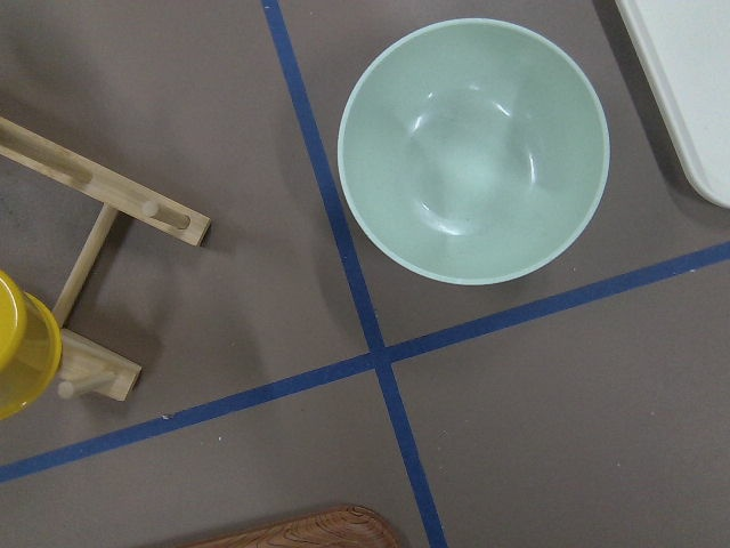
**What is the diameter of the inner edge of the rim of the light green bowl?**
4.9 in

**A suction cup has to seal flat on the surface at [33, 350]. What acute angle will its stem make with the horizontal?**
17°

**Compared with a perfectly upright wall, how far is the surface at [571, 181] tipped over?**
29°

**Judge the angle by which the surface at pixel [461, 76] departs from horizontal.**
60°

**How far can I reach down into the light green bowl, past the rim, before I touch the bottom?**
1.8 in

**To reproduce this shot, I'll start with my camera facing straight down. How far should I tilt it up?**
4°

